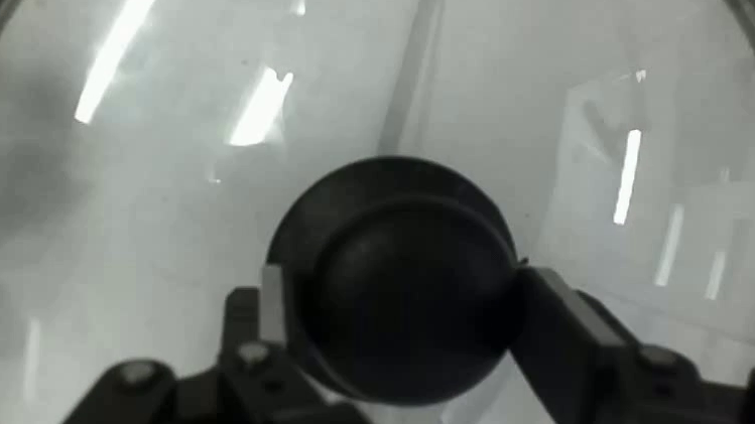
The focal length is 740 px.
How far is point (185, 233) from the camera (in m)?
0.198
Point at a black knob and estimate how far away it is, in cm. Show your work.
Location: (411, 298)
Endpoints: (378, 403), (404, 157)
Size in pixels = sqrt((404 - 378)**2 + (403 - 157)**2) = 247 px
Actual size ~ 5.3 cm
Distance from the camera = focal length * actual size / size in pixels = 740 * 5.3 / 247 = 15.9 cm
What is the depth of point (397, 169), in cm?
16.2
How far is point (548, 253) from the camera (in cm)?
20.3
